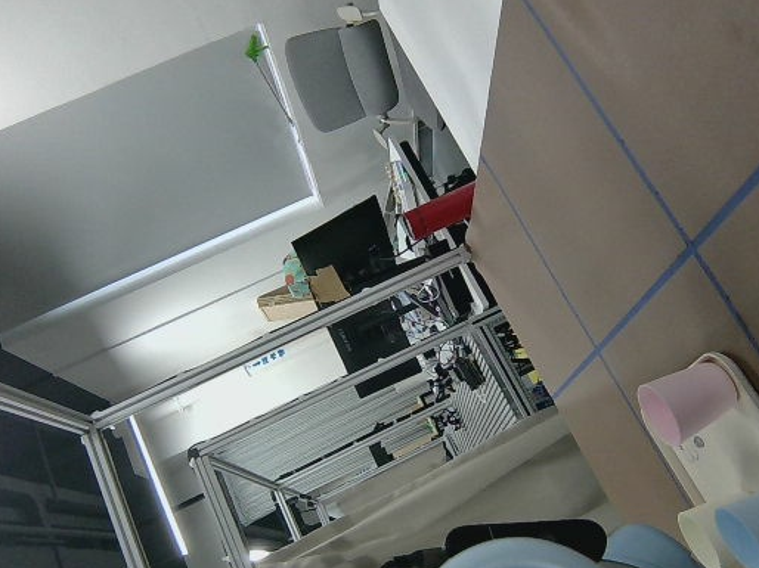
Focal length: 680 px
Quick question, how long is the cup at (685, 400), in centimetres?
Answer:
10.4 centimetres
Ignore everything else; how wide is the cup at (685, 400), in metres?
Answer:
0.063 metres
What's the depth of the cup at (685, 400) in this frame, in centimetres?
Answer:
71.9 centimetres
